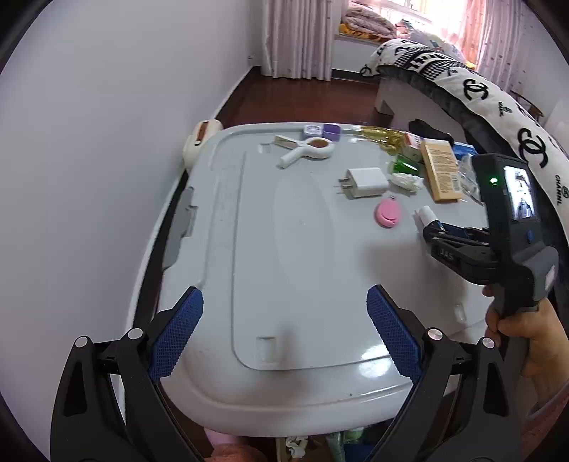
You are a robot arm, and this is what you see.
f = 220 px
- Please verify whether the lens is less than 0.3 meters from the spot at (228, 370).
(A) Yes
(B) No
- A
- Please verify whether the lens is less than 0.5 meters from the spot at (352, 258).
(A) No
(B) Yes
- B
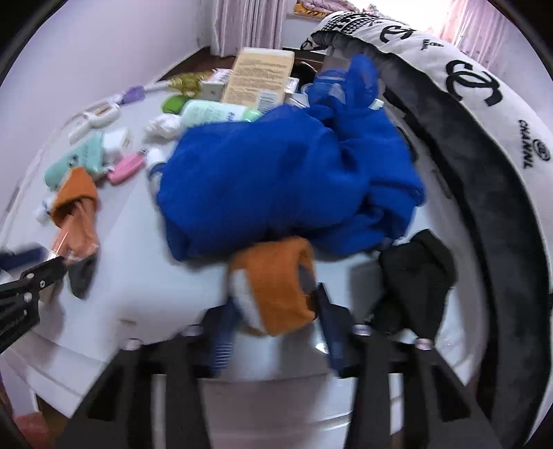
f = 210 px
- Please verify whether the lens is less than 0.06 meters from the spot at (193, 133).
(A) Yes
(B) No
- B
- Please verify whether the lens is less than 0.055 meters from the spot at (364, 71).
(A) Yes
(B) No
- B
